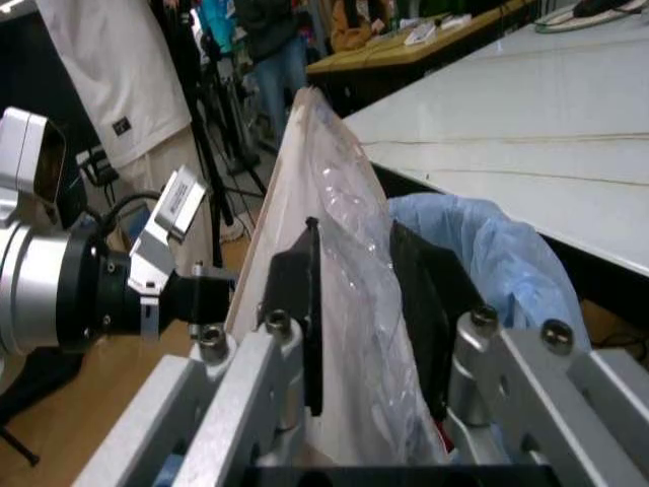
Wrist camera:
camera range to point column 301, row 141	6.6 in
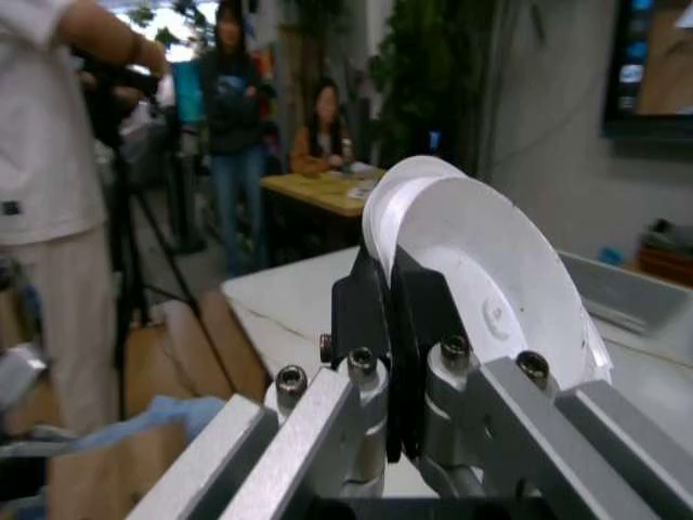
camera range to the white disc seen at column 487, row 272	6.7 in
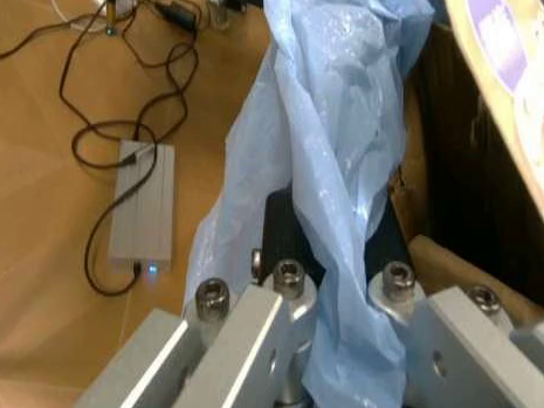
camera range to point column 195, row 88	46.0 in
